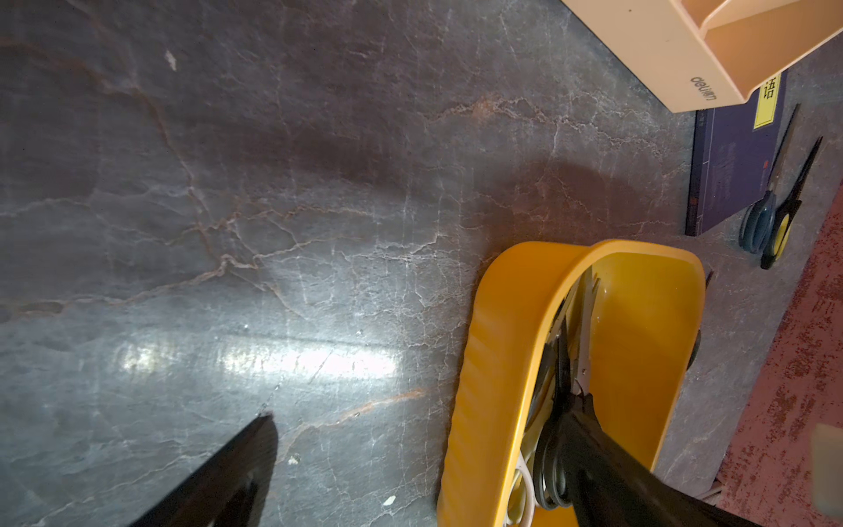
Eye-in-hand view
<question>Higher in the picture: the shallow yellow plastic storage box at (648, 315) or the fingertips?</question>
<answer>the shallow yellow plastic storage box at (648, 315)</answer>
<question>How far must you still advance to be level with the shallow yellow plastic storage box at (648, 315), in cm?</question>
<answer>12.3 centimeters</answer>
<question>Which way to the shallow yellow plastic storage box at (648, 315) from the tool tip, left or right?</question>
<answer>right</answer>
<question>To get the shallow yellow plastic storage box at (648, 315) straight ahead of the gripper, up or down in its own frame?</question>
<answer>down</answer>
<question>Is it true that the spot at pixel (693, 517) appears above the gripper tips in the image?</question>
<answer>no</answer>
